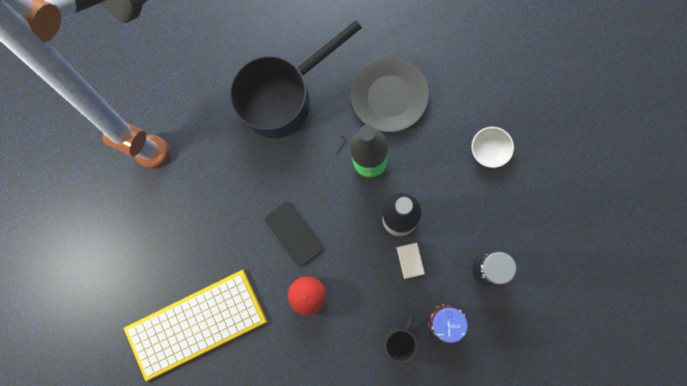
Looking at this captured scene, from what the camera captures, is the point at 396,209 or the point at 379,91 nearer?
the point at 396,209

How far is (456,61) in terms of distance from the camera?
139.0cm

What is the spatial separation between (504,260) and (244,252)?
0.578 m

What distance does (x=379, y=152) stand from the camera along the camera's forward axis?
115.7 cm

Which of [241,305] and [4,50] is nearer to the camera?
[241,305]

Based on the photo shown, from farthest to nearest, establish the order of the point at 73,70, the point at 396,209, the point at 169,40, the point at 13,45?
the point at 169,40 > the point at 396,209 > the point at 73,70 > the point at 13,45

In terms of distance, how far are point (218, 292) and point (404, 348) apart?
435 millimetres

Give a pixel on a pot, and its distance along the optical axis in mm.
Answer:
(278, 90), 1404 mm

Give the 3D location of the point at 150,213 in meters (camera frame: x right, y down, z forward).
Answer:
(-0.452, 0.048, 1.387)

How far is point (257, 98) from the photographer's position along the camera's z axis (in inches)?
55.31

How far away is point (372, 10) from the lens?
1421mm

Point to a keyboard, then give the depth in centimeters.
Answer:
(195, 325), 133.0 centimeters

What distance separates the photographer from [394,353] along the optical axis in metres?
1.303

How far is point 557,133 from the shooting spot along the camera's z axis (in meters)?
1.351

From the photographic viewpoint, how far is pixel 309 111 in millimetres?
1396

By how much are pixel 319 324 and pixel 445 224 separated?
1.186 feet

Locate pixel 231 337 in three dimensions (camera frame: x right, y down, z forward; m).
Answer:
(-0.251, 0.323, 1.321)

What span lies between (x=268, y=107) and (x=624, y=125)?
81.9 centimetres

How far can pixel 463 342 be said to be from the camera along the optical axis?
1.301 meters

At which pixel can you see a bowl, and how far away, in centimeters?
[492, 147], 135.2 centimeters

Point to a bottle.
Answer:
(369, 152)
